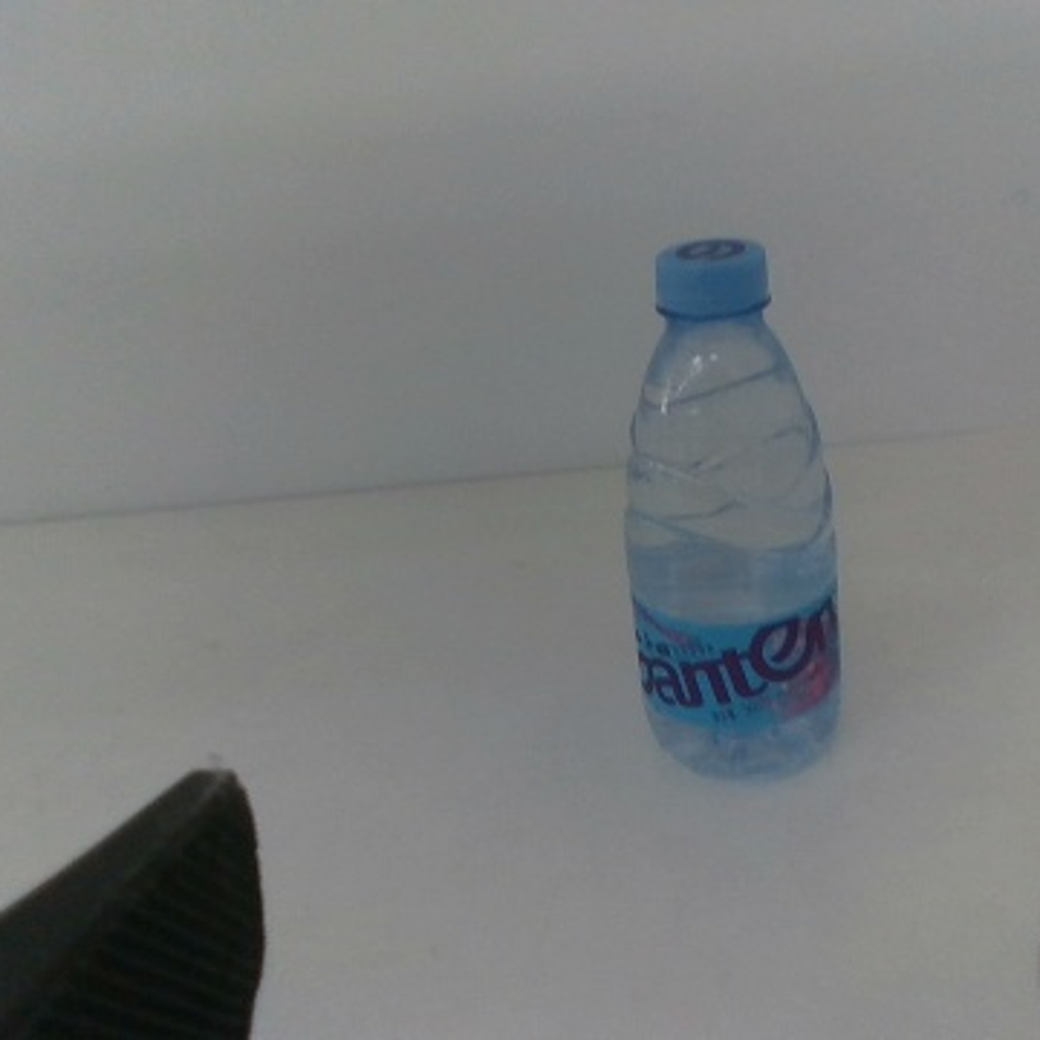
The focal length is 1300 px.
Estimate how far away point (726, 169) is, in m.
0.583
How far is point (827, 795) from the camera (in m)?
0.405
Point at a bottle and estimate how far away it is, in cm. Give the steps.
Location: (732, 538)
Endpoints: (710, 240), (744, 776)
Size in the image = √((744 - 710)² + (776 - 240)²) = 537 px
True size ≈ 16.3 cm
Distance = focal length · true size / size in the image = 1300 · 16.3 / 537 = 39.5 cm
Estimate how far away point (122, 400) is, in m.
0.644
